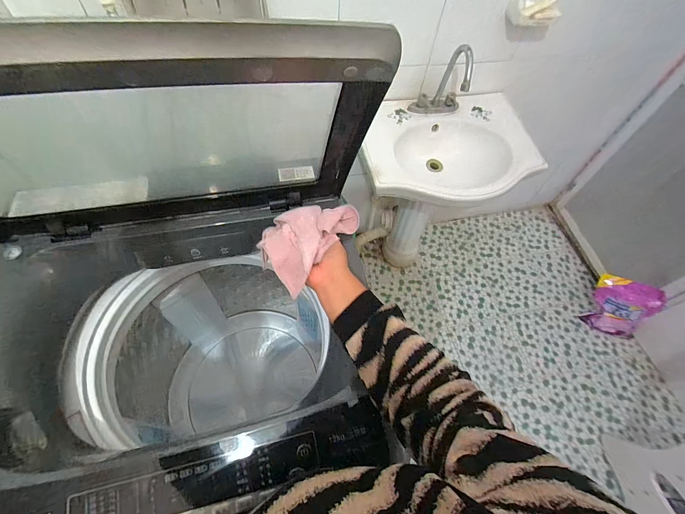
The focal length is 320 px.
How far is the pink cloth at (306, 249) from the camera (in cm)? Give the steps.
Opposite edges: (353, 206), (282, 284)
True span ≈ 16.7 cm
Span in the image = √((353 − 282)² + (284 − 206)²) = 105 px
Depth = focal length × true span ÷ span in the image = 320 × 16.7 ÷ 105 = 50.9 cm
